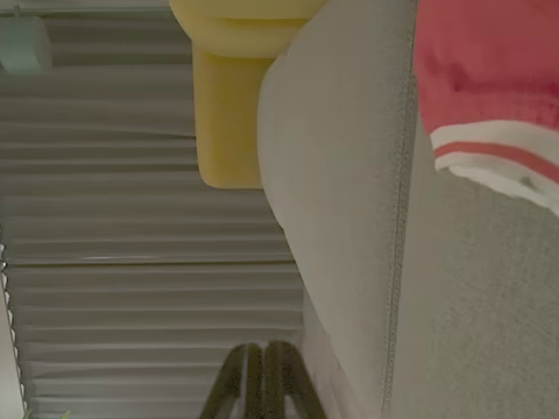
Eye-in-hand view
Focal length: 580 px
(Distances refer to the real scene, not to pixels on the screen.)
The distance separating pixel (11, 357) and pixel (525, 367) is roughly 4.10 metres.
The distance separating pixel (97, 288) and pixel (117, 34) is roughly 1.54 metres.
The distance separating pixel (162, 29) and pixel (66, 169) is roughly 1.00 metres.
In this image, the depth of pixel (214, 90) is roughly 2.73 metres.
